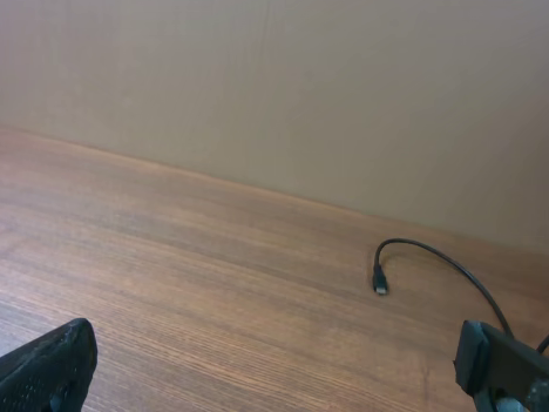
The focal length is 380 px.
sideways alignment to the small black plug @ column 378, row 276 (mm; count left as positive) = -113
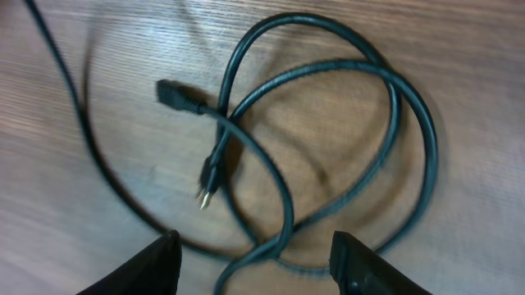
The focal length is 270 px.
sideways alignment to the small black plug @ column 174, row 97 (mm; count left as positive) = 54
